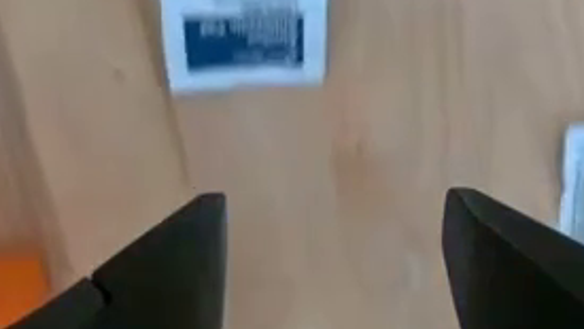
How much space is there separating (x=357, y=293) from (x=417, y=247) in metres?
0.026

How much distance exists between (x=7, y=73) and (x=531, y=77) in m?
0.164

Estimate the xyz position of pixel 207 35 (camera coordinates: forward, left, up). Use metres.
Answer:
(0.209, 0.026, 0.040)

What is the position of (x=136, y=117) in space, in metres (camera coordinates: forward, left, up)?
(0.217, 0.049, 0.015)

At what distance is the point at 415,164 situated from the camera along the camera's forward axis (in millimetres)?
225

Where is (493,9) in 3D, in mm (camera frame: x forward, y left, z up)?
(210, -61, 47)

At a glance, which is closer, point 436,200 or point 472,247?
point 472,247

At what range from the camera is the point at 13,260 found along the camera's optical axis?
0.227 meters

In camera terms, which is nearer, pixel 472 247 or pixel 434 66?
pixel 472 247

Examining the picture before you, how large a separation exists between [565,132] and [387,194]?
6.0 centimetres

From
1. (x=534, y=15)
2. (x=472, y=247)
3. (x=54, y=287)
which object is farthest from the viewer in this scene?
(x=54, y=287)

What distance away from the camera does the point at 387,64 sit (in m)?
0.214

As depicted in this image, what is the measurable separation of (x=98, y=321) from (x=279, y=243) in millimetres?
169

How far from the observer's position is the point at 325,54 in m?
0.212

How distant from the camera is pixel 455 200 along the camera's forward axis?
0.105 meters

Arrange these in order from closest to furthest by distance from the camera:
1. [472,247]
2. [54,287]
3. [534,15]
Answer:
[472,247] → [534,15] → [54,287]

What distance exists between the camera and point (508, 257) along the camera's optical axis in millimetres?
84

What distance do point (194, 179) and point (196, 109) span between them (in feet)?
0.077

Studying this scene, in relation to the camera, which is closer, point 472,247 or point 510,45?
point 472,247

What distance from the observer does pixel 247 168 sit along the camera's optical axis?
0.224 metres

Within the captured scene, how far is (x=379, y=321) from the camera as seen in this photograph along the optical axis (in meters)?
0.244

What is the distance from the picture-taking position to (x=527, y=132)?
223 mm
